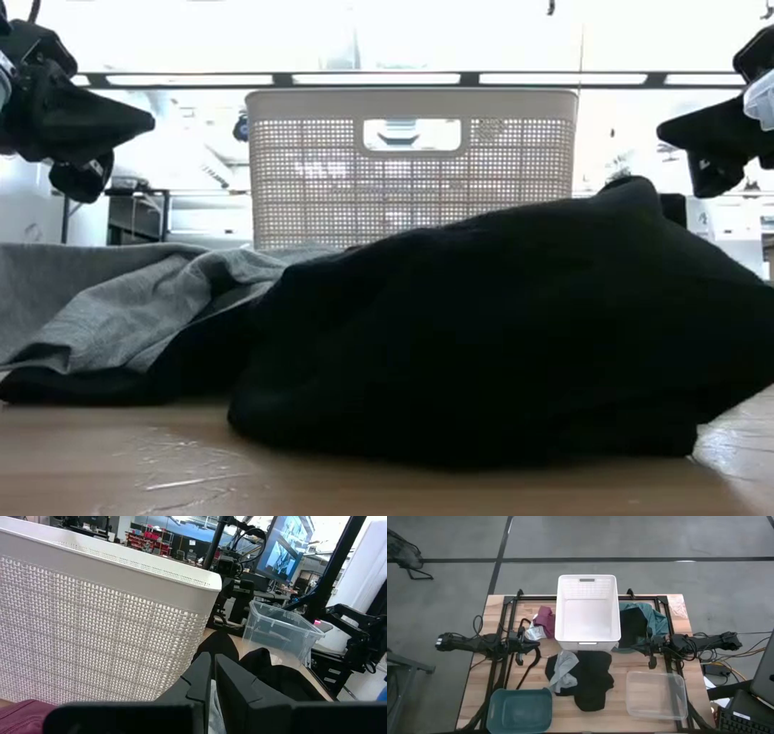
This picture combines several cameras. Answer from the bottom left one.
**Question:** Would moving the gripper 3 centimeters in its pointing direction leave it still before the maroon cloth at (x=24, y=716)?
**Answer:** Yes.

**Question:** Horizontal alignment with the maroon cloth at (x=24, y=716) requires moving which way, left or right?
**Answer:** Left.

